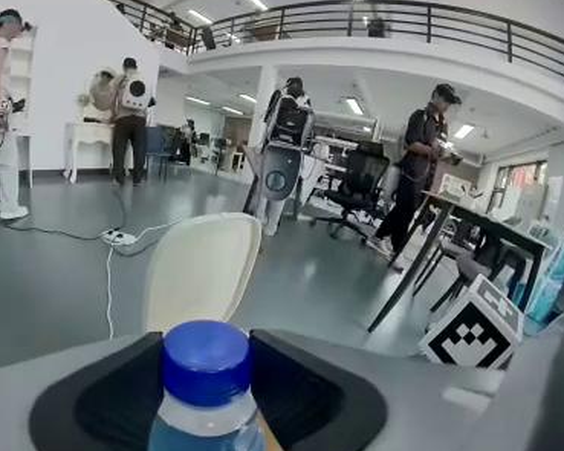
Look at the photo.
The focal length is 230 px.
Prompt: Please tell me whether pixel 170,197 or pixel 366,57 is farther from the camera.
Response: Pixel 366,57.

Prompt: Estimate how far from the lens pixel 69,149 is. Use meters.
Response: 2.07 m.

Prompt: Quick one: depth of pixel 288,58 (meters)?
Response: 3.74 m.

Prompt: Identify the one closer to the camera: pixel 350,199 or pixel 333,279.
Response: Pixel 333,279.

